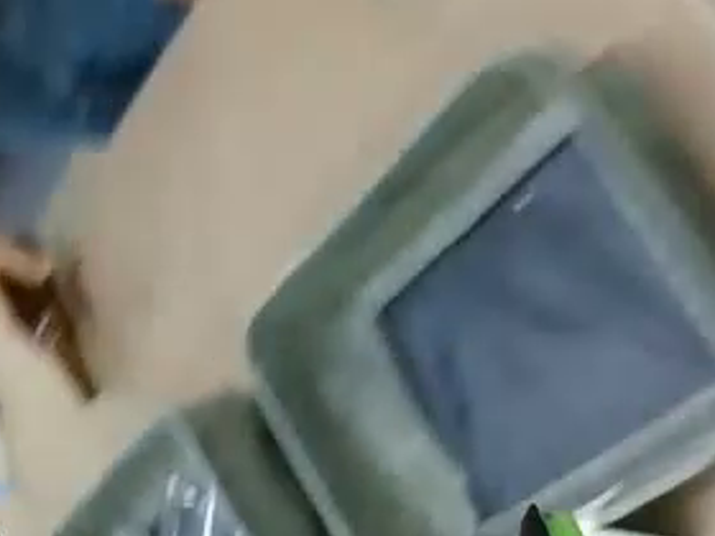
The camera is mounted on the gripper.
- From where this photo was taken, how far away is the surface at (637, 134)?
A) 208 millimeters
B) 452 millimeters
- B
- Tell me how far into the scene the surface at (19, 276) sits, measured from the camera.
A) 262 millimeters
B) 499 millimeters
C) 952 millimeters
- C
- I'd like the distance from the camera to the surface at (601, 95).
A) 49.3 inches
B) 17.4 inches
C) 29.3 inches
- B
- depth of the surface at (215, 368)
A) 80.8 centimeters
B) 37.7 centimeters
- A
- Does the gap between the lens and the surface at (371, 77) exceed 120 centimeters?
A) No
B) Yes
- A
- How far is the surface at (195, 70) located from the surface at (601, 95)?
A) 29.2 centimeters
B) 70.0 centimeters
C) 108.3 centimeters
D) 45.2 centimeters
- D
